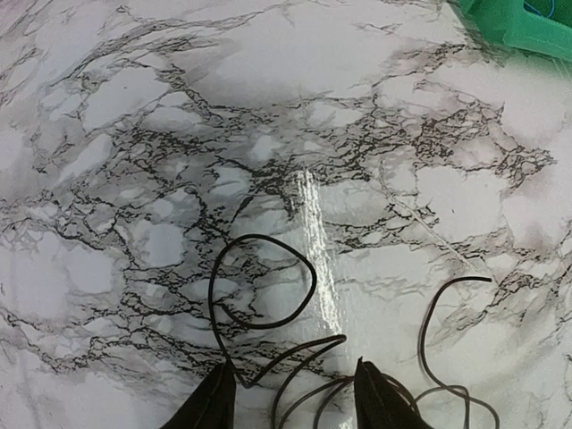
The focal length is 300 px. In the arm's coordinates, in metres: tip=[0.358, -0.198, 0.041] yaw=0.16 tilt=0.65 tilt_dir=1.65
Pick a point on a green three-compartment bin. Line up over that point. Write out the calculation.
Green three-compartment bin: pixel (503, 21)
Spot straight below the gripper: (290, 356)
Gap right in the image: about 0.146 m
Gap up in the image: about 0.192 m
Image right, in the arm's axes = (cos(yaw), sin(yaw)) = (cos(0.16), sin(0.16)) = (0.987, 0.159)
Image up, in the arm's axes = (-sin(yaw), cos(yaw)) = (-0.159, 0.987)
Move = gap right * image right + gap up * image up = 0.146 * (0.987, 0.159) + 0.192 * (-0.159, 0.987) = (0.114, 0.213) m
New position = tip + move = (0.358, -0.198) + (0.114, 0.213) = (0.472, 0.015) m
Distance to move = sqrt(0.114^2 + 0.213^2) = 0.242 m
Already lined up (within 0.02 m)? 0.242 >= 0.02, so no
